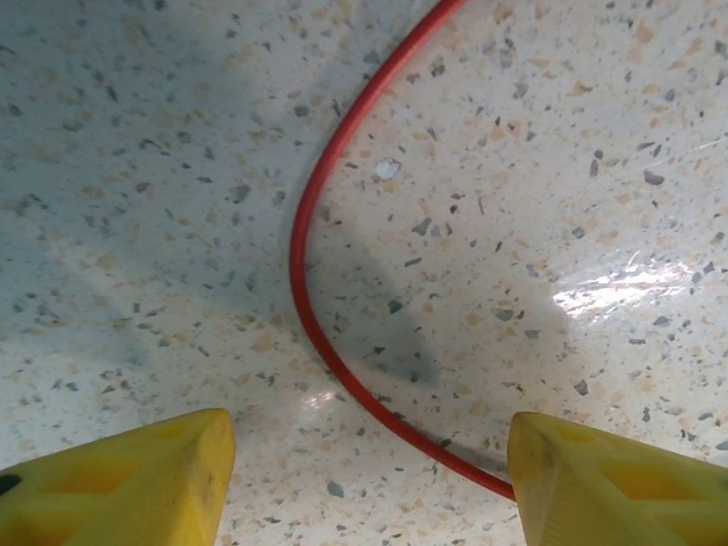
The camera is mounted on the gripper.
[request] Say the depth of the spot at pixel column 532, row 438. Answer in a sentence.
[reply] The distance from the camera to the spot at pixel column 532, row 438 comes out to 0.08 meters.
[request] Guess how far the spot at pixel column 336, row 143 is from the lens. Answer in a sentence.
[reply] From where the picture was taken, the spot at pixel column 336, row 143 is about 0.08 meters away.
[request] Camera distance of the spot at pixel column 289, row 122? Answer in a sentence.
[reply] Seen from the camera, the spot at pixel column 289, row 122 lies at a depth of 0.09 meters.
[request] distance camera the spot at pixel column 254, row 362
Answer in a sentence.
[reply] The spot at pixel column 254, row 362 sits 0.10 meters from the camera.
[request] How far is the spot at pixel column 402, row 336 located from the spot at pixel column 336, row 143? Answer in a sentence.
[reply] Measured in 3D, the distance from the spot at pixel column 402, row 336 to the spot at pixel column 336, row 143 is 0.04 meters.
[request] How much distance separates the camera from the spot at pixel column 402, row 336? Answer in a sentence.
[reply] By my estimate, the spot at pixel column 402, row 336 is 0.10 meters from the camera.
